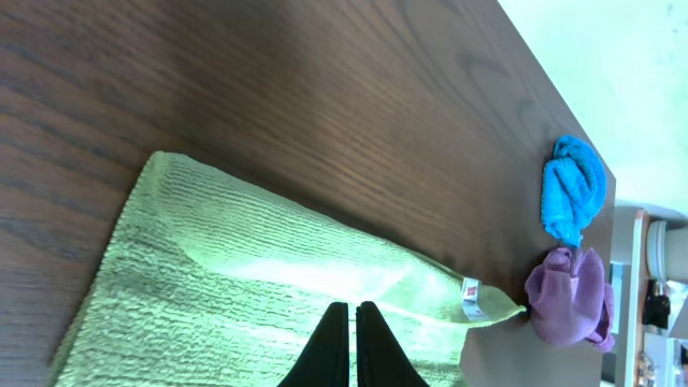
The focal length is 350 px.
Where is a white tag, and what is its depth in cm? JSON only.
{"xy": [469, 289], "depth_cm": 29.6}
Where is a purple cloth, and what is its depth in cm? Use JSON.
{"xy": [567, 289], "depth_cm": 38.5}
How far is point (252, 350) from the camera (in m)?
0.191
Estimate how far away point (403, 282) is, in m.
0.248
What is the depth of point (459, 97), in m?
0.341
